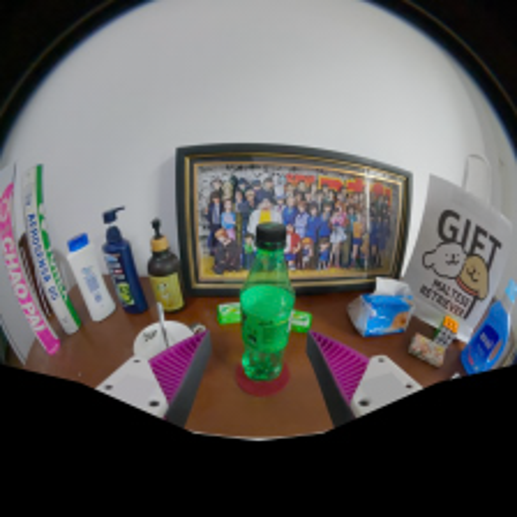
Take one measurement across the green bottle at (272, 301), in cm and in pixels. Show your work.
Real size ≈ 5.8 cm
Edge pixels: (241, 301), (294, 301)
Apparent size = 294 − 241 = 53 px
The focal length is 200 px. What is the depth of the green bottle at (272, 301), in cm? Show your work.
Distance from the camera = focal length × real size ÷ apparent size = 200 × 5.8 ÷ 53 = 21.9 cm
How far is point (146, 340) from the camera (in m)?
0.252
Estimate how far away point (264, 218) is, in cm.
44.6
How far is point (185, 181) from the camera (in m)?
0.393
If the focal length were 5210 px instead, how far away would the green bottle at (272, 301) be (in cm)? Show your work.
Distance from the camera = focal length × real size ÷ apparent size = 5210 × 5.8 ÷ 53 = 570.2 cm
